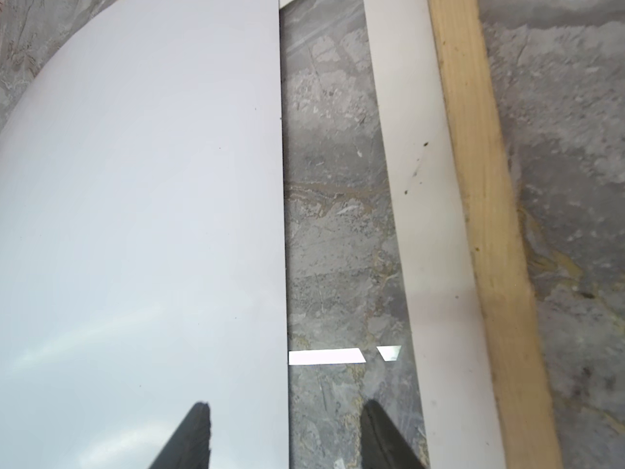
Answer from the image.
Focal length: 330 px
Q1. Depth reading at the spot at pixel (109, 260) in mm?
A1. 211 millimeters

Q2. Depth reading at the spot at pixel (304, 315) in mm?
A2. 161 millimeters

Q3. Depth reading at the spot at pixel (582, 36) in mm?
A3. 119 millimeters

